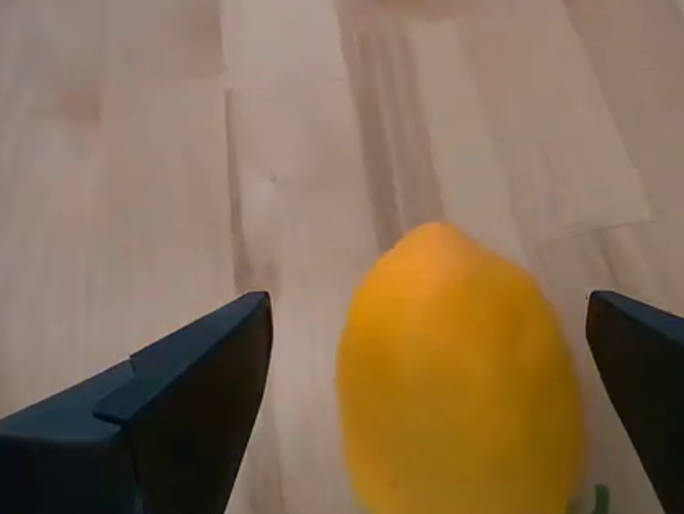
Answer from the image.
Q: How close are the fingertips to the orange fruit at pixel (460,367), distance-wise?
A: 10 mm
